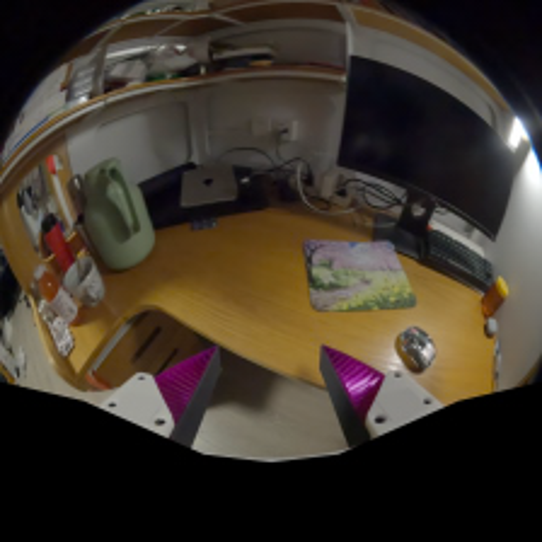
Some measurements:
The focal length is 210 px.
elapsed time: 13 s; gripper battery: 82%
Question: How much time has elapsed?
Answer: 13 seconds have elapsed.

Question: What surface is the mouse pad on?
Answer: It is on a wooden desk.

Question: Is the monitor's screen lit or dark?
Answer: Dark.

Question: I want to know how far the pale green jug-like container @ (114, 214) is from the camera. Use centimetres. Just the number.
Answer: 33.1

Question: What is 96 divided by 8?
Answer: 96 divided by 8 is 12.

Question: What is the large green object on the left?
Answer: It is a pale green jug-like container with a handle.

